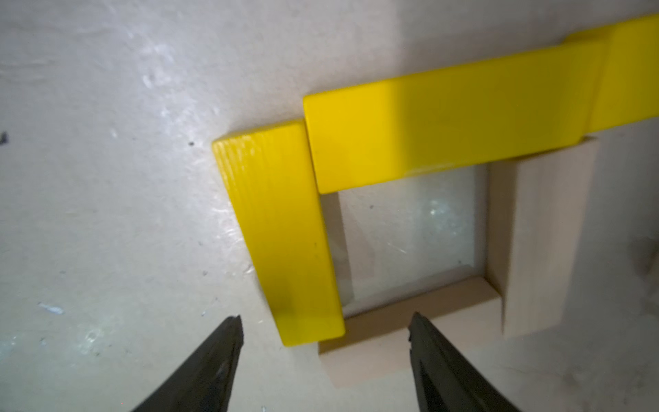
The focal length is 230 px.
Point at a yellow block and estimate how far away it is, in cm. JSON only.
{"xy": [264, 159], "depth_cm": 7.6}
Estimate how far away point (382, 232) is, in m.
0.108
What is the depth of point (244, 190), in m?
0.079
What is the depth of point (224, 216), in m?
0.098
